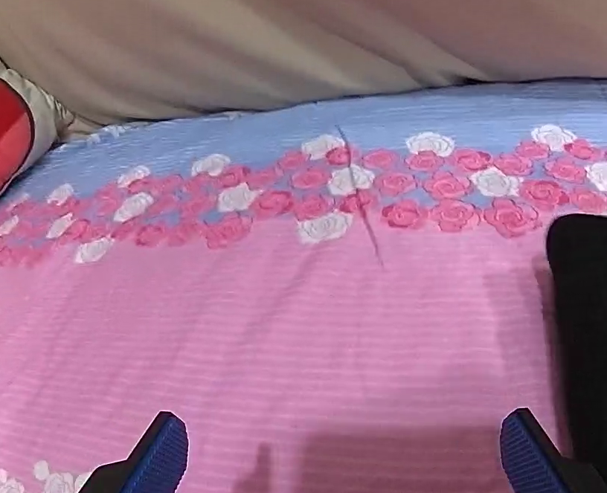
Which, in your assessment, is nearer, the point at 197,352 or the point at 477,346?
the point at 477,346

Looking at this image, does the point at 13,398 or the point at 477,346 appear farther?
the point at 13,398

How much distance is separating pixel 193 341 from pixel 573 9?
35.4 centimetres

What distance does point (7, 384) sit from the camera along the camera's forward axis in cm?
25.9

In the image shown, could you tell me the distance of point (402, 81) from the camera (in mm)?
411

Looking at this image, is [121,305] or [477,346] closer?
[477,346]

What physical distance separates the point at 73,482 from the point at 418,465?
0.566ft

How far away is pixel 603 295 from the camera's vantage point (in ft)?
0.570

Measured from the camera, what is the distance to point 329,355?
22.3cm

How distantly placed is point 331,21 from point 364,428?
0.324 meters

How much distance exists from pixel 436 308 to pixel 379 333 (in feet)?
0.108

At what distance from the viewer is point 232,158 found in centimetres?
41.2

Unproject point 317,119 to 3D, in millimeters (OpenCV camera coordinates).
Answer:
(12, -121, 428)

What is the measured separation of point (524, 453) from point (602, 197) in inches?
9.68

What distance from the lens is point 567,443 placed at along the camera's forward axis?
0.505 ft

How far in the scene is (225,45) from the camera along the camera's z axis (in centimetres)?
40.3

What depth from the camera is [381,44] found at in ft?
1.225

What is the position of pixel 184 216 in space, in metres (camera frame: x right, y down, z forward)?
(-0.094, -0.025, 0.357)

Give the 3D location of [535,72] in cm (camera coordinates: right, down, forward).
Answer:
(20.5, -16.4, 36.0)

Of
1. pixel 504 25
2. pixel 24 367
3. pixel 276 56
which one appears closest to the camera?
pixel 24 367

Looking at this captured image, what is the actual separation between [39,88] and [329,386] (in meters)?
0.546

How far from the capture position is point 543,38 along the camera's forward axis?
0.311 meters

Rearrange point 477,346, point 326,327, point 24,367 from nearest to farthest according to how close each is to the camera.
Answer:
point 477,346 → point 326,327 → point 24,367
